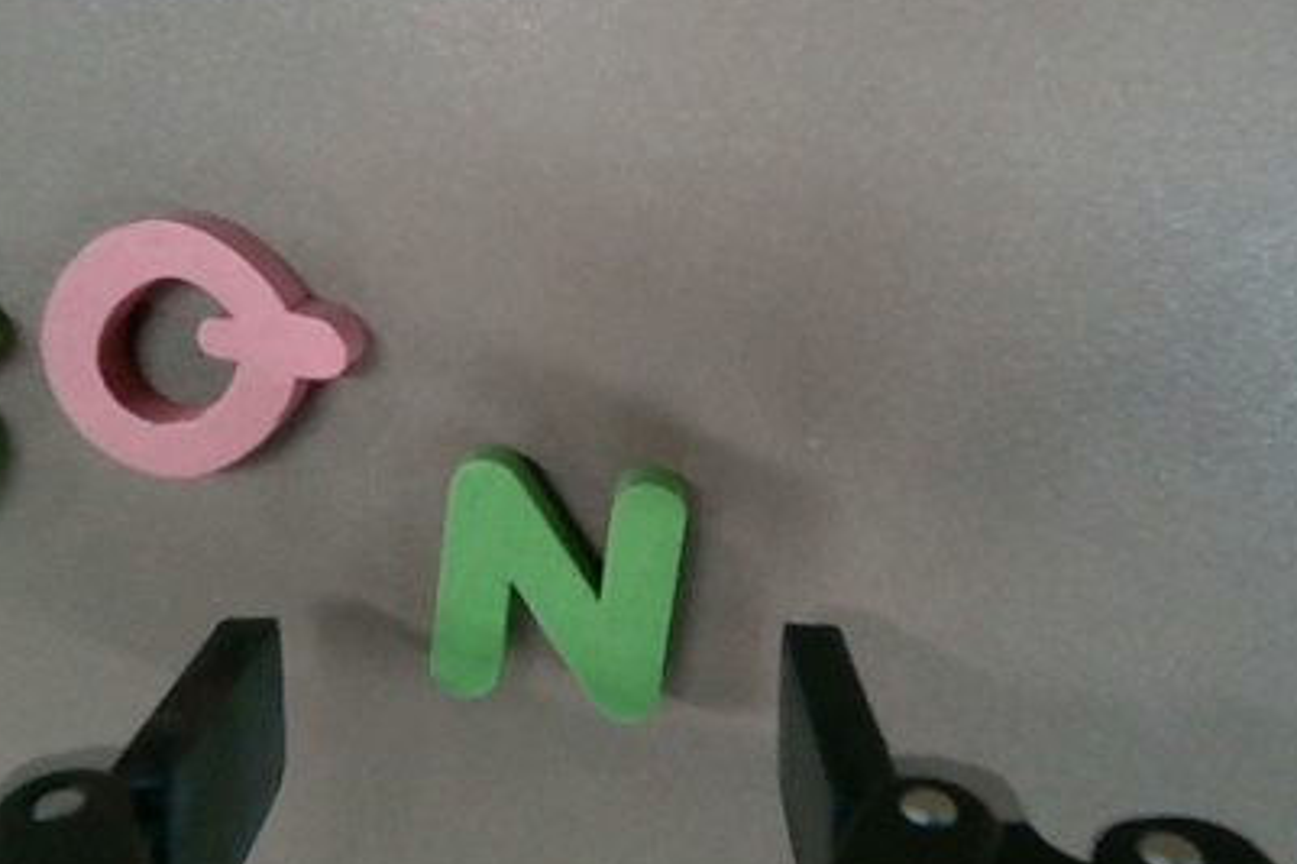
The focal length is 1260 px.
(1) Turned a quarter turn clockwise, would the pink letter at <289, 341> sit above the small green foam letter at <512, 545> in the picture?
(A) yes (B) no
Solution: (A)
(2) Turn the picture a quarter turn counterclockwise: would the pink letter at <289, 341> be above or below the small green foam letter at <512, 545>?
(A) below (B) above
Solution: (A)
